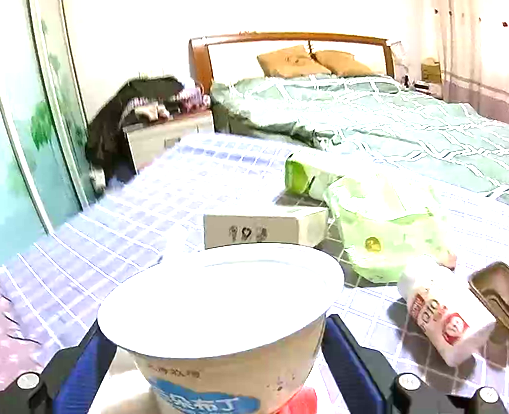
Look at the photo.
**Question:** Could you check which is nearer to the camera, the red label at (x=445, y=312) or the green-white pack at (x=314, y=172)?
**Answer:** red label

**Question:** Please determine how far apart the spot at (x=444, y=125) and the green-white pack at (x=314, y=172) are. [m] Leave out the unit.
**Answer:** 1.44

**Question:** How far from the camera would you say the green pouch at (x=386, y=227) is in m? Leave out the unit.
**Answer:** 0.27

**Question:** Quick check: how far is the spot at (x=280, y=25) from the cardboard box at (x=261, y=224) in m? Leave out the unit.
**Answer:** 2.57

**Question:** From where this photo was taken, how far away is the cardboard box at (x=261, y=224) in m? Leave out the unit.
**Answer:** 0.20

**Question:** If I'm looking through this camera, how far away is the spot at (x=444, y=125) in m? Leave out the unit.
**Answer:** 1.37

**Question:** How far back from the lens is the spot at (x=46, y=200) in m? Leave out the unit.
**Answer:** 1.12

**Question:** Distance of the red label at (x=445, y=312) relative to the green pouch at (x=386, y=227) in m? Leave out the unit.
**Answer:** 0.11

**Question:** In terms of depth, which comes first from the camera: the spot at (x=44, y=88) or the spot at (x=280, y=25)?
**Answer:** spot at (x=44, y=88)

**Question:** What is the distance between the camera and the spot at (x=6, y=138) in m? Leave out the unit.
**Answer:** 0.70

